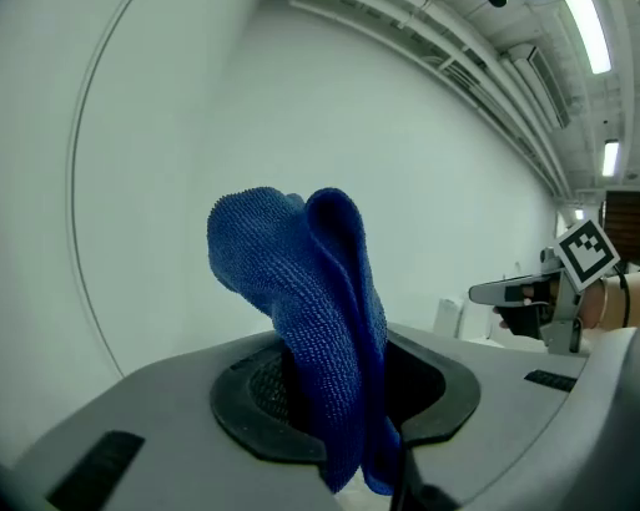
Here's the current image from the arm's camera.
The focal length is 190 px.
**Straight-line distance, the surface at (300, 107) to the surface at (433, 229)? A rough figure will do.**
1.32 meters

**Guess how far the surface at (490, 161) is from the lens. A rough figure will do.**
1.43 meters

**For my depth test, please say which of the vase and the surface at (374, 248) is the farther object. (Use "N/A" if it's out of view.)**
N/A

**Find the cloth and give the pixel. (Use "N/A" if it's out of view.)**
(308, 314)

